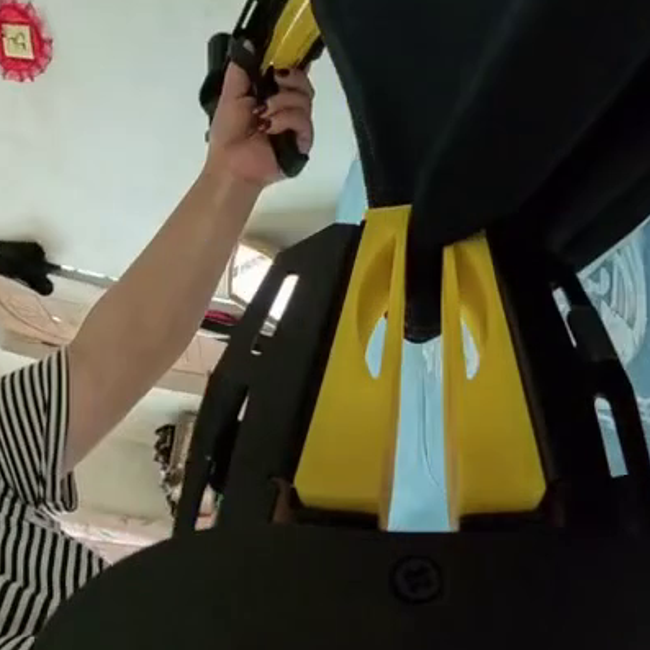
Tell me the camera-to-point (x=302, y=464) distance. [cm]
7.1 cm

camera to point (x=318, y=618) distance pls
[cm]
5.0 cm

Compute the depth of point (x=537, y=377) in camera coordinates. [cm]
7.3 cm

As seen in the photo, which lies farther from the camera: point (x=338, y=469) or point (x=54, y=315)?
point (x=54, y=315)

